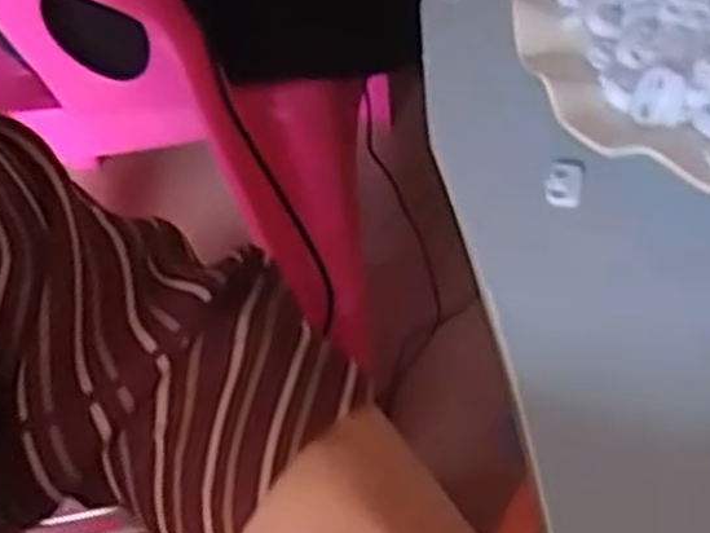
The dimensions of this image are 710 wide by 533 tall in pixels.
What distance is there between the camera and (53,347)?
0.865 ft

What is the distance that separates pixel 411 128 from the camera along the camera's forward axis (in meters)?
1.25

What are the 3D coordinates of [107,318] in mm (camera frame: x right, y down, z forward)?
(-67, 14, 279)

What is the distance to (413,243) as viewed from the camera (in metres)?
1.18

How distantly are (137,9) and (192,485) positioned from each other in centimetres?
56.7

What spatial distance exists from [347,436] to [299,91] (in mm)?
680

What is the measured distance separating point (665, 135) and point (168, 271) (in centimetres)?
17.3

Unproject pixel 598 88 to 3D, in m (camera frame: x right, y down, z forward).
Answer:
(0.087, -0.064, 0.344)

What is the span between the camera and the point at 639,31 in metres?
0.36

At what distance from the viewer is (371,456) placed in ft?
0.85

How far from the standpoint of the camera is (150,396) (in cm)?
27.7

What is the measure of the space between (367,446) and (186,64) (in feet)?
2.04

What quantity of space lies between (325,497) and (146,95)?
26.25 inches

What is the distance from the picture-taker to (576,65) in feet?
1.18

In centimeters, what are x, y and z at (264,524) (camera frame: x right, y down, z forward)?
(-2.2, 6.5, 25.9)

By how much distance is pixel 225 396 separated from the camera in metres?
0.28

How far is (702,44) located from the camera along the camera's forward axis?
1.125 ft
